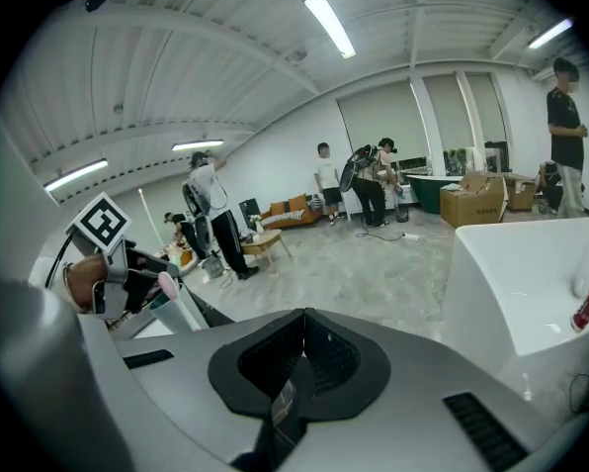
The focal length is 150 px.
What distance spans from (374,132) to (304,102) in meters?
1.582

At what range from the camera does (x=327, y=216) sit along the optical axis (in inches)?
140.11

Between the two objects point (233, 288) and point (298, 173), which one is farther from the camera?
point (298, 173)

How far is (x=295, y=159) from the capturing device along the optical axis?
343.6 centimetres

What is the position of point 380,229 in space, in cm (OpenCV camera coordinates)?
(133.2, -11.0, 208.8)

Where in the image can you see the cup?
[182,317]

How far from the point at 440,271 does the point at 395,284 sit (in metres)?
0.444

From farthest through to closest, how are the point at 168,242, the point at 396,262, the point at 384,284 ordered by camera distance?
the point at 168,242, the point at 396,262, the point at 384,284

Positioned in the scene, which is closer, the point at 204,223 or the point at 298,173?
the point at 204,223

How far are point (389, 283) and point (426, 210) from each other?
1.879m

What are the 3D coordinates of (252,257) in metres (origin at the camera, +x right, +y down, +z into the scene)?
(-0.783, 0.403, 2.719)

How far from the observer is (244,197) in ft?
15.843

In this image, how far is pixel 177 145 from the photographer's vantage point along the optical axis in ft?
7.290

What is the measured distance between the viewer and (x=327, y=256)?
1.902 m

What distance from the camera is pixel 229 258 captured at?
198.1cm

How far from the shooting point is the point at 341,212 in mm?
3326

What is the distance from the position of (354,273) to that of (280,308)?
2.648 ft

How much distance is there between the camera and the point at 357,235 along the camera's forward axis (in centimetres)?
219.0
